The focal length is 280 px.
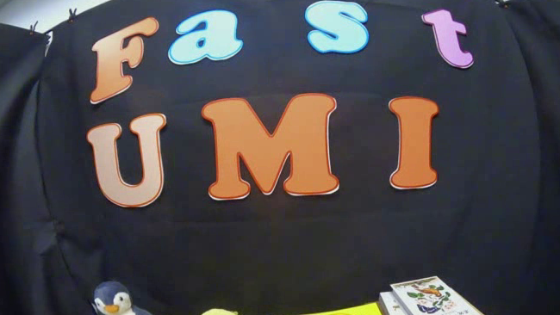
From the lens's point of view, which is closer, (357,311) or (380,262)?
(357,311)

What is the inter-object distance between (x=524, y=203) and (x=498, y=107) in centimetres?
40.7

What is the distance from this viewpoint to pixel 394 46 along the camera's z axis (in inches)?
30.40

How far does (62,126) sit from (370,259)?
4.024ft

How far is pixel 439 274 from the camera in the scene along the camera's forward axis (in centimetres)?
75.2

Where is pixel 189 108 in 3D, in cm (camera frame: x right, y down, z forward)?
(-26.3, -17.2, 79.3)

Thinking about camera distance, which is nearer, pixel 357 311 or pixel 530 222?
pixel 357 311

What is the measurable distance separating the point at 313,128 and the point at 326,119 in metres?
0.049

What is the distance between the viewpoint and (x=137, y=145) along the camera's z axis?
81.2 cm

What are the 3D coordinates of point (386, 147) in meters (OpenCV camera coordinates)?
(0.299, -0.041, 0.765)

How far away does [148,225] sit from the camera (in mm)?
815

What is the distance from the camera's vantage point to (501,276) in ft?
2.371

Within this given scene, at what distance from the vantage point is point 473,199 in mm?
762

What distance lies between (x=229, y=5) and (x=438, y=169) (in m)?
0.895

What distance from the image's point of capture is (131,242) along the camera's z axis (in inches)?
32.37

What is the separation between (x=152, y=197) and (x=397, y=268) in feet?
2.638

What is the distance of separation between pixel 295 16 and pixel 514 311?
1528 mm

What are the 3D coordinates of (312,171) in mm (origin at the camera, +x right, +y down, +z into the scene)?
(87, 43, 762)

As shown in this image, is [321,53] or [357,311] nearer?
[357,311]

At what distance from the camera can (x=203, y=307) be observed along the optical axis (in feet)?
2.581

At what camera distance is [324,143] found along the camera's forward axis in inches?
29.96
